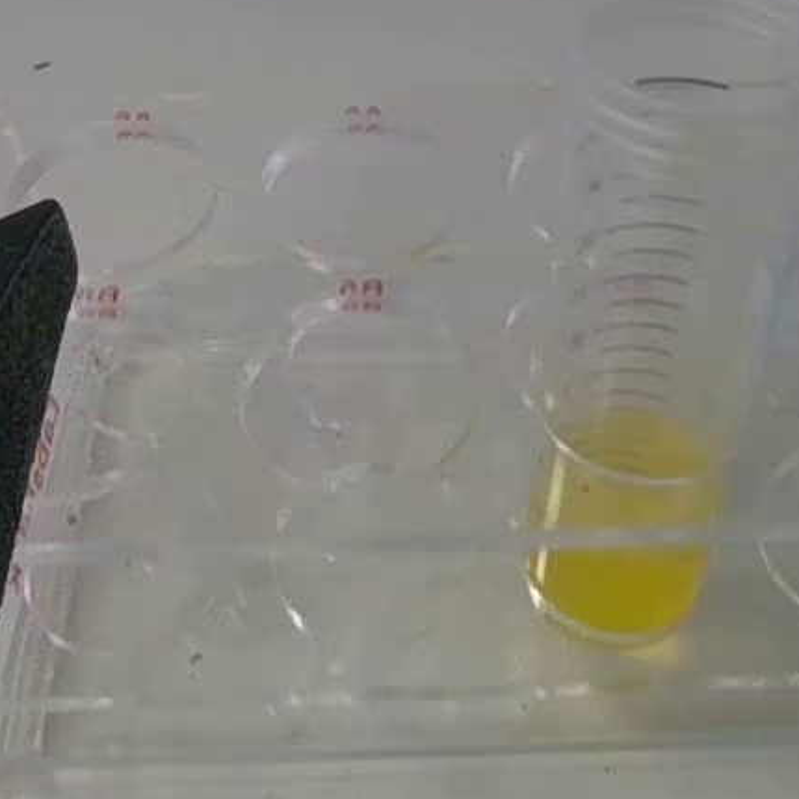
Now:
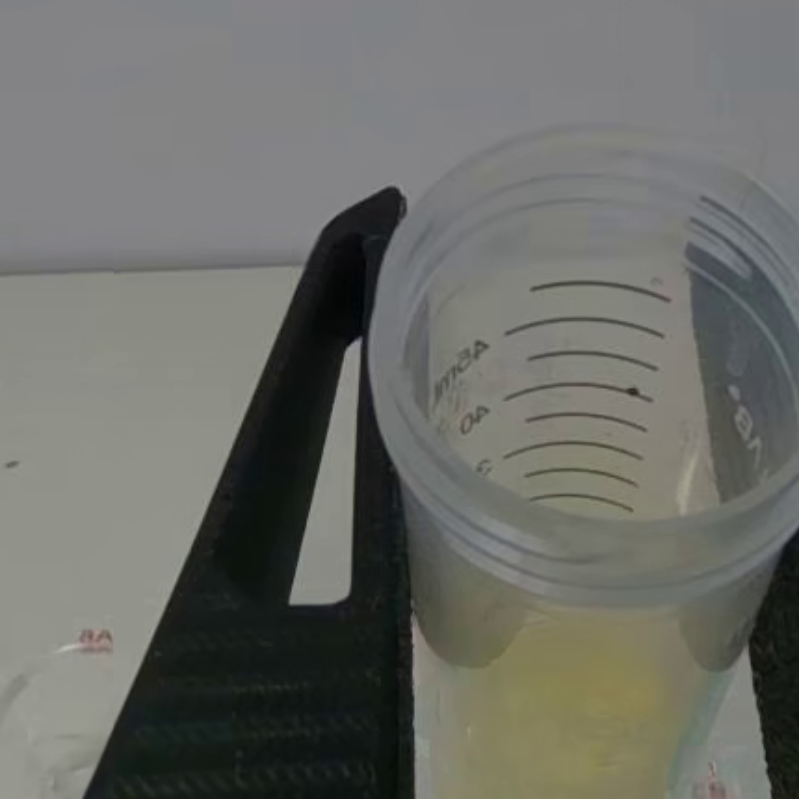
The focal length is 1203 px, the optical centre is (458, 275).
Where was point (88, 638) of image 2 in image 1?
[127, 229]
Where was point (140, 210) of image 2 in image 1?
out of view
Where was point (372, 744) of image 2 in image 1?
on the gripper
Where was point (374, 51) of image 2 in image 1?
out of view
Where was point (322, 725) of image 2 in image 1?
on the gripper
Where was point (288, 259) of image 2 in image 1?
out of view
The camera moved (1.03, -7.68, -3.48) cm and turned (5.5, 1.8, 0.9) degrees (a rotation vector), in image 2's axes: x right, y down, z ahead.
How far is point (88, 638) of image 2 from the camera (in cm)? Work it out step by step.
Same point in image 1: (127, 229)
Lens distortion: small
Without the rotation = (127, 229) rotated by (-5.5, -1.8, -0.9) degrees = (86, 350)
Disparity in y = 350 - 638 = -288 px
Pixels from centre = 350 - 275 = 75 px
Depth = (focal length * move down - pixels from centre * move ahead) / disparity = (1203 * (-7.68) - 75 * (-3.48)) / (-288) = (-9239.04 - (-261)) / (-288) = -8978.04 / (-288) = 31.2 cm
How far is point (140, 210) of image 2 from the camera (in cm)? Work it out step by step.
Same point in image 1: out of view, so can't triangulate
Depth by eye ≈ 39.2 cm
